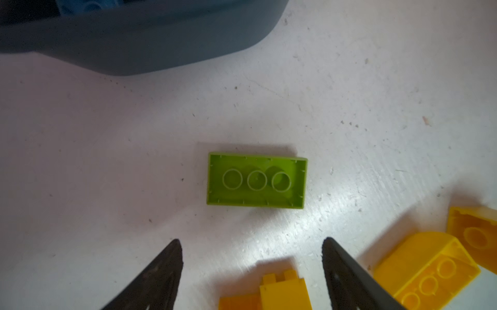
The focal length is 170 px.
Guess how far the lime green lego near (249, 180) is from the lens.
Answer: Around 4.5 in.
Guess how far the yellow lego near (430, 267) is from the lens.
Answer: Around 4.6 in.
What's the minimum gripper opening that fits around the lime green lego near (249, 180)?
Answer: Best guess: 1.2 in.
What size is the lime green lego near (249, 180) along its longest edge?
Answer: It's about 2.5 in long.
